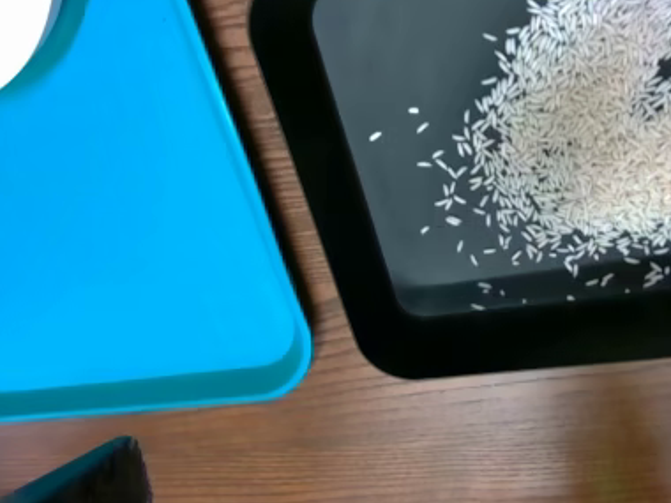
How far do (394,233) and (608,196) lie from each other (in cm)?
10.3

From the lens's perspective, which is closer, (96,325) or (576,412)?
(576,412)

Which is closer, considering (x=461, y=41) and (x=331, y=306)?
(x=461, y=41)

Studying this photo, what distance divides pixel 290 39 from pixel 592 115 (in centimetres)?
13.1

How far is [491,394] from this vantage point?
31.1cm

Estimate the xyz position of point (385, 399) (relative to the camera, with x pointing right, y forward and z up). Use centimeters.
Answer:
(3.0, 33.6, -8.7)

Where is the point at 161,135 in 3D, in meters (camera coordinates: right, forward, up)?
(-0.085, 0.302, 0.058)

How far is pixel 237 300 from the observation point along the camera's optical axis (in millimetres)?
336

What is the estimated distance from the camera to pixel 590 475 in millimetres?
315

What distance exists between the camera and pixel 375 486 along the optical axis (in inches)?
14.65

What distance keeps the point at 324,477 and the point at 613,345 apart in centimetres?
21.8

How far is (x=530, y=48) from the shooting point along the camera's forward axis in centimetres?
22.7

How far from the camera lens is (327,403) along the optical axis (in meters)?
0.35

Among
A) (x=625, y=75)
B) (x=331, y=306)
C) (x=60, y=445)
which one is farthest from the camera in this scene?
(x=60, y=445)

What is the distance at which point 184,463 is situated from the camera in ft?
1.37

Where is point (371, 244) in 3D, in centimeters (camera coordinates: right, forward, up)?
(1.9, 28.9, 0.4)

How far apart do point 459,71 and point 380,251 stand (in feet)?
0.32

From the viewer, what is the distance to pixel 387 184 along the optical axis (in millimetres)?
274

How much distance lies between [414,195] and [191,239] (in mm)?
128

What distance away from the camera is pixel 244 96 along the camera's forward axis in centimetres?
27.9

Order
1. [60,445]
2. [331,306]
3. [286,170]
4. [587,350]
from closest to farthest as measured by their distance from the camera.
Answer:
[587,350]
[286,170]
[331,306]
[60,445]

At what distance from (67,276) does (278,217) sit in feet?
0.48

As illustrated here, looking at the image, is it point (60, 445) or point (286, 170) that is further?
point (60, 445)
